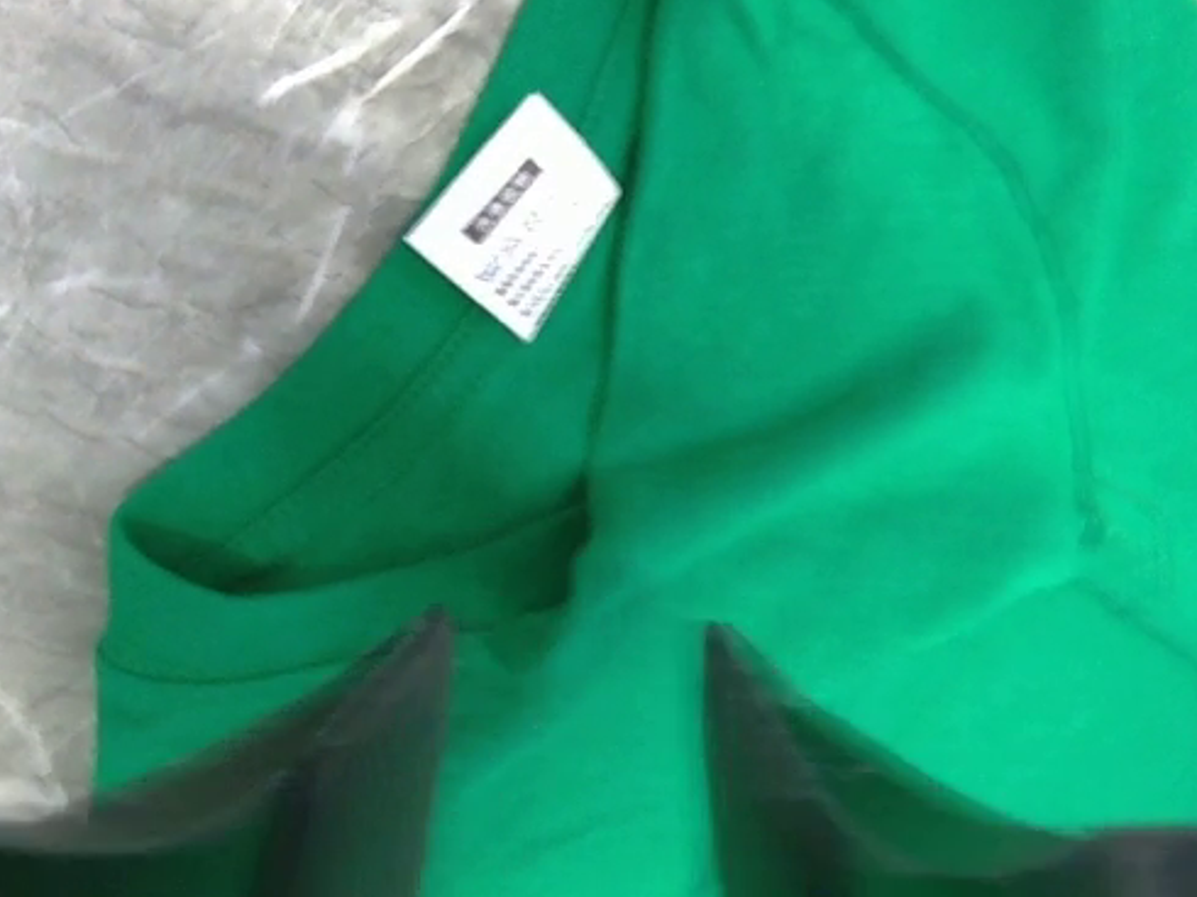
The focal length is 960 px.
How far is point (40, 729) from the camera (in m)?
0.169
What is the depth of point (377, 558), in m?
0.181
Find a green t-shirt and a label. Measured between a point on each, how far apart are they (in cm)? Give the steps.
Green t-shirt: at (939, 377), depth ≈ 22.3 cm
Label: at (509, 230), depth ≈ 16.4 cm
Offset across the image ≈ 9.5 cm
Depth offset = 22.3 − 16.4 = 5.9 cm
Total distance = √(offset across the image² + depth offset²) = √(9.5² + 5.9²) = 11.2 cm
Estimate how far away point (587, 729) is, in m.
0.226
